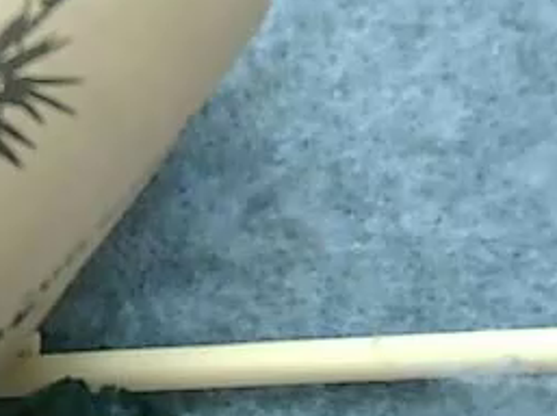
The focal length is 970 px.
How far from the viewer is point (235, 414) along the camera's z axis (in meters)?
0.13

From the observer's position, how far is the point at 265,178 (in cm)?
13.6

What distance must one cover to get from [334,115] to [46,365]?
5.2 centimetres

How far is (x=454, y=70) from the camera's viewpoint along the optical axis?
0.14 metres

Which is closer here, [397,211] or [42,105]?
[42,105]

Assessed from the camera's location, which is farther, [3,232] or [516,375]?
[516,375]

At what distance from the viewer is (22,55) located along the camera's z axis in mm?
90

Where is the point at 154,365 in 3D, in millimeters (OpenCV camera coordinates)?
(-16, 21, 127)

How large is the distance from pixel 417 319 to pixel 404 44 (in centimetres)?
3.8

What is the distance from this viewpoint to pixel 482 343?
5.08 inches

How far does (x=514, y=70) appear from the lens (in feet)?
0.45

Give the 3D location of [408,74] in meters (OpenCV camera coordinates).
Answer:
(0.018, -0.018, 0.138)

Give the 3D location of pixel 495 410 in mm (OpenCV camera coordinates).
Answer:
(28, 26, 131)

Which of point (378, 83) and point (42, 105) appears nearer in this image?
point (42, 105)

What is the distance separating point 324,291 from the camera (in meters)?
0.13

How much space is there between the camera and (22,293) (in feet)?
0.33

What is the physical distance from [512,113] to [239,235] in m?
0.04

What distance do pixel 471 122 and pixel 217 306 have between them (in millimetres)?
42

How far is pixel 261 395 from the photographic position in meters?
0.13

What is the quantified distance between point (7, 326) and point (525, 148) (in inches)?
2.89
